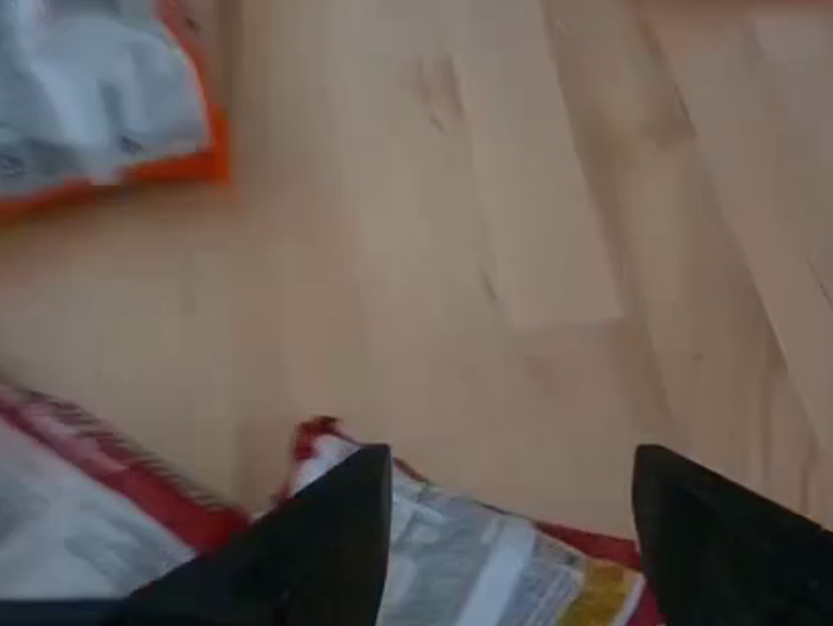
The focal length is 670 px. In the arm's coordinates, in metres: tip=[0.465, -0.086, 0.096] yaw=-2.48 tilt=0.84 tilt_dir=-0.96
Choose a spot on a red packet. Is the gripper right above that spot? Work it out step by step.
Red packet: pixel (500, 608)
Where the gripper would land: (491, 561)
Error right in the picture: about 0.003 m
Error up in the picture: about -0.011 m
Picture right, in the arm's axes = (cos(yaw), sin(yaw)) = (cos(-2.48), sin(-2.48)) = (-0.789, -0.614)
Picture up, in the arm's axes = (-sin(yaw), cos(yaw)) = (0.614, -0.789)
Move = error right * picture right + error up * picture up = 0.003 * (-0.789, -0.614) + (-0.011) * (0.614, -0.789) = (-0.009, 0.007) m
Goal = tip + move = (0.465, -0.086) + (-0.009, 0.007) = (0.456, -0.079) m
Length of the move = sqrt((-0.009)^2 + 0.007^2) = 0.011 m
Lined up (within 0.02 m)? 0.011 < 0.02, so yes
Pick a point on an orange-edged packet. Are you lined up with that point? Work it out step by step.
Orange-edged packet: pixel (29, 91)
Where the gripper would land: (491, 561)
Error right in the picture: about -0.140 m
Error up in the picture: about 0.136 m
Picture right, in the arm's axes = (cos(yaw), sin(yaw)) = (cos(-2.48), sin(-2.48)) = (-0.789, -0.614)
Picture up, in the arm's axes = (-sin(yaw), cos(yaw)) = (0.614, -0.789)
Move = error right * picture right + error up * picture up = -0.140 * (-0.789, -0.614) + 0.136 * (0.614, -0.789) = (0.194, -0.021) m
Goal = tip + move = (0.465, -0.086) + (0.194, -0.021) = (0.659, -0.107) m
Length of the move = sqrt(0.194^2 + (-0.021)^2) = 0.195 m
Lined up (within 0.02 m)? 0.195 >= 0.02, so no
